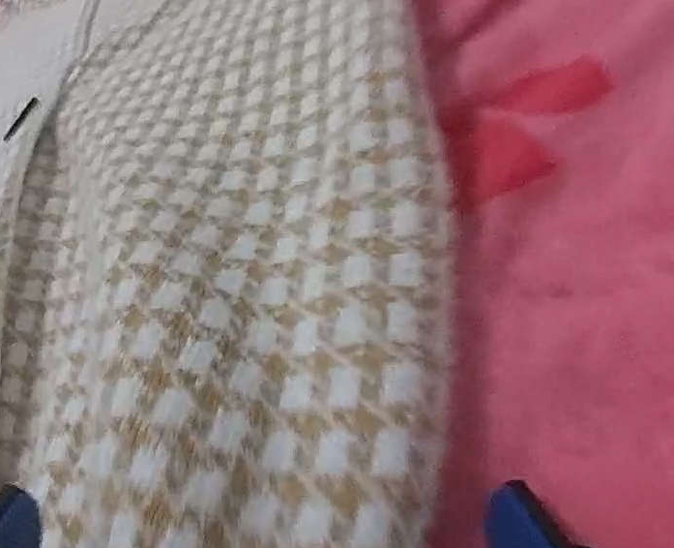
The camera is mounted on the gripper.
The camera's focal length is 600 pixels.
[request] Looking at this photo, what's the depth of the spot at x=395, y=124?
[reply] around 149 mm
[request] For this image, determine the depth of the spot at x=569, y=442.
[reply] around 108 mm
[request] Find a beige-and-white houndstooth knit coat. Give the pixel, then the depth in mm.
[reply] x=210, y=318, 127 mm
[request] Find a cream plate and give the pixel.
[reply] no cream plate in view
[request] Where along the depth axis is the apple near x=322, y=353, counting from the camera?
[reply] not in the image
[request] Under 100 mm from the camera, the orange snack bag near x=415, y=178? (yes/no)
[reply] not in this picture
